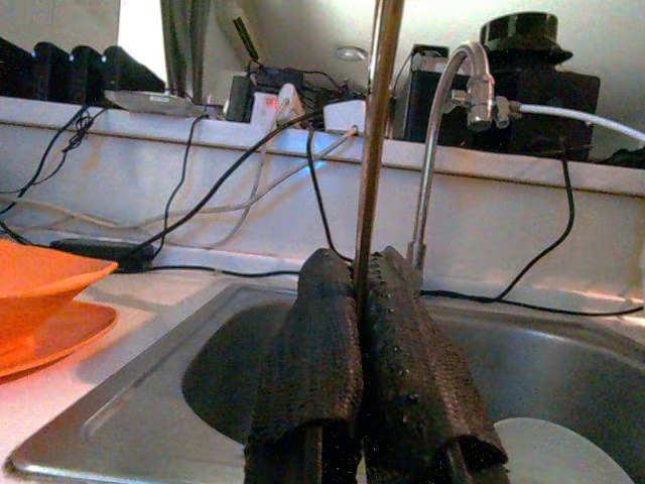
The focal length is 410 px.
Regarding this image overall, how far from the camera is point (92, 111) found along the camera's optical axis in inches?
23.60

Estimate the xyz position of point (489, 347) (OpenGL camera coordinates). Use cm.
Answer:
(22.4, -14.8, -54.0)

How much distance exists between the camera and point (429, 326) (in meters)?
0.069

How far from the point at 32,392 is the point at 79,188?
48.1 centimetres

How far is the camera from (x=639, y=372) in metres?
0.433

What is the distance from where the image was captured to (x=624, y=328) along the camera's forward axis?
0.561 metres

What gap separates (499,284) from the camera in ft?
2.078

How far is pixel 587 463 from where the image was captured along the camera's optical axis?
0.425 metres

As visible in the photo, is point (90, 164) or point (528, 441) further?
point (90, 164)

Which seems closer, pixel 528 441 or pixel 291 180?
pixel 528 441

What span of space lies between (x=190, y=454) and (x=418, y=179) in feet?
1.666

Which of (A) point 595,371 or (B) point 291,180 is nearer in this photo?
(A) point 595,371

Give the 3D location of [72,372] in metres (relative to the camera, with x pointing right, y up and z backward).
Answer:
(-0.164, -0.089, -0.264)

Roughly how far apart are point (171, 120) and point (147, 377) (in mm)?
441

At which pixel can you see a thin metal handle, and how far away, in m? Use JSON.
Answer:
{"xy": [381, 122], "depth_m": 0.069}

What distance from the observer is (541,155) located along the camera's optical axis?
0.602 meters

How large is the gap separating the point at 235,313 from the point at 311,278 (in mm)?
402

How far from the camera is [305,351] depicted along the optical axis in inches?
2.49
